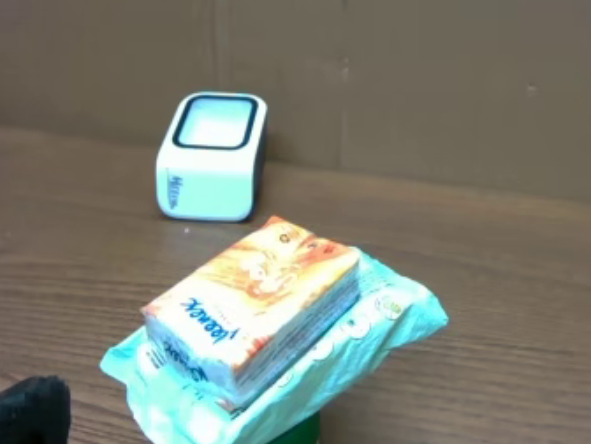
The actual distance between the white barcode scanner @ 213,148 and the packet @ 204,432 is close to 363 millimeters.
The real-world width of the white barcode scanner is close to 94 millimeters.
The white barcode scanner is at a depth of 527 millimeters.
